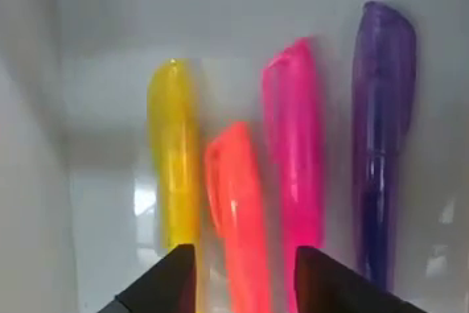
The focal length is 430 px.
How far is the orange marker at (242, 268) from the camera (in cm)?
12.3
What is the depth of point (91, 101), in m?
0.140
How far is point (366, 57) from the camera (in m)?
0.115
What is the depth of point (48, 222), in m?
0.137
